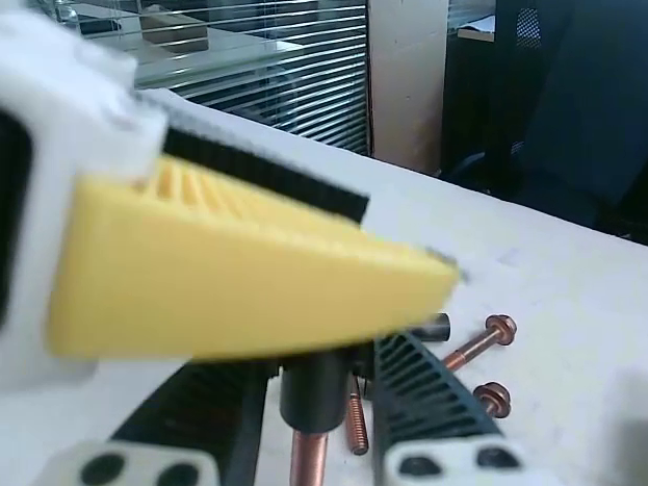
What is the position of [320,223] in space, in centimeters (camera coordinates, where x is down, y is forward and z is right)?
(-0.4, 8.9, -0.1)

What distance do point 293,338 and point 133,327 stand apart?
26 mm

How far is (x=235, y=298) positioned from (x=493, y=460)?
0.162 feet

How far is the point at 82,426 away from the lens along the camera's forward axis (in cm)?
24.7

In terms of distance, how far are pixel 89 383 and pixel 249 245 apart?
249 mm

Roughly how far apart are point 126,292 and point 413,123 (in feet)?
4.435

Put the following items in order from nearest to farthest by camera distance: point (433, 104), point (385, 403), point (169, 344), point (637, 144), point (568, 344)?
1. point (169, 344)
2. point (385, 403)
3. point (568, 344)
4. point (637, 144)
5. point (433, 104)

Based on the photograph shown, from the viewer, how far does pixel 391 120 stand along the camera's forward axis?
1.244 metres

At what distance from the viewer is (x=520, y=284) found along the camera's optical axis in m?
0.357

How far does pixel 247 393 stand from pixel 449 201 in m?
0.410

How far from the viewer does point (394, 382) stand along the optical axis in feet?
0.319

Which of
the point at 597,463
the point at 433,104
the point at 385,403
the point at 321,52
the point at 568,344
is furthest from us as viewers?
the point at 433,104

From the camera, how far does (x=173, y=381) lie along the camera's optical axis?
0.099 metres

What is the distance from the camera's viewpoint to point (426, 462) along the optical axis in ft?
0.249

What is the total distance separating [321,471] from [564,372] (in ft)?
0.692

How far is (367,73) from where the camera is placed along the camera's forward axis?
1.120 metres

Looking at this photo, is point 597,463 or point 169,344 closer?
point 169,344

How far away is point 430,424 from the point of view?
0.278 ft

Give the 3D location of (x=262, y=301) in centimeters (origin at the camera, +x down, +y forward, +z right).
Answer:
(0.9, 7.4, -1.0)

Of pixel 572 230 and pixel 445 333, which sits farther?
pixel 572 230

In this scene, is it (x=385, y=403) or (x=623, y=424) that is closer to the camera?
(x=385, y=403)

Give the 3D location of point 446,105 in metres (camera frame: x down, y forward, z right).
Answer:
(-0.426, 1.450, 0.381)

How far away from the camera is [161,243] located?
6.3 centimetres
